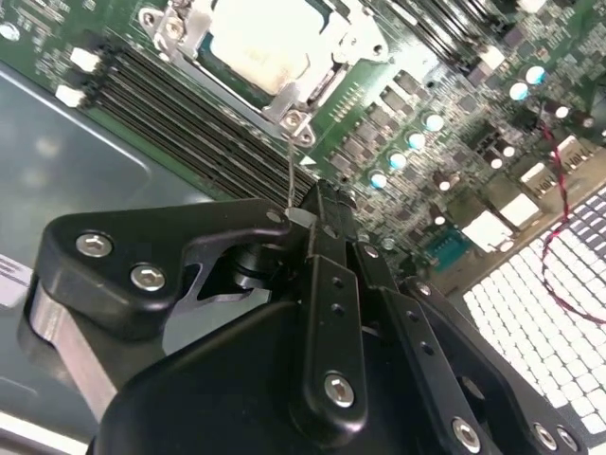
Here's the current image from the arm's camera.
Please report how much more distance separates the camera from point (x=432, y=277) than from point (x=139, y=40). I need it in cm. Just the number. 5.4
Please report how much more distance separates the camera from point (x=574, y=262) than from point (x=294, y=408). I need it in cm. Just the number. 10.4
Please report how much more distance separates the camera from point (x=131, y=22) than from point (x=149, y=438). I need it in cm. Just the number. 12.8
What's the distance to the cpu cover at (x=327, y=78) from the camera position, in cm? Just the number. 18.2
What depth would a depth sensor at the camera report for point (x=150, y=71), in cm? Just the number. 18.5
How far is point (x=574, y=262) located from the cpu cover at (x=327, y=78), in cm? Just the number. 14.1
